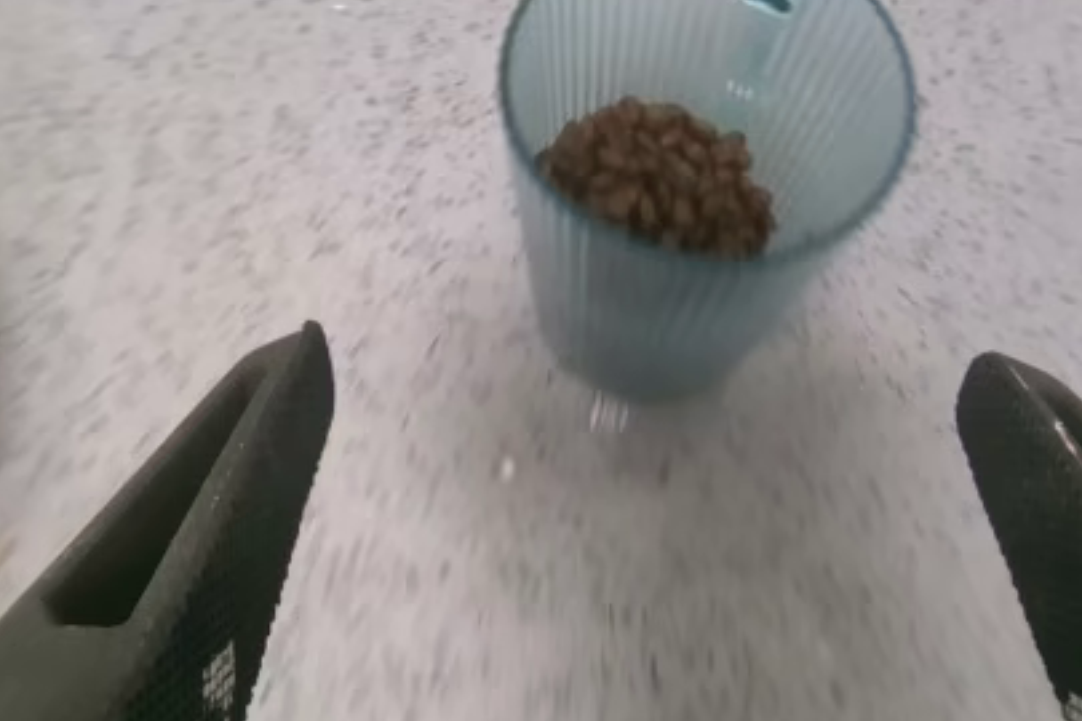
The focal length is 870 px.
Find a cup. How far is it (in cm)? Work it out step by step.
Pixel: (706, 268)
Endpoints: (516, 184), (914, 119)
Size in the image = √((914 − 516)² + (184 − 119)²) = 403 px
Real size ≈ 8.0 cm
Distance = focal length × real size / size in the image = 870 × 8.0 / 403 = 17.3 cm
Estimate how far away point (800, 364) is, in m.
0.269
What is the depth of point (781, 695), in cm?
24.0
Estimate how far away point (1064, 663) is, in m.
0.098
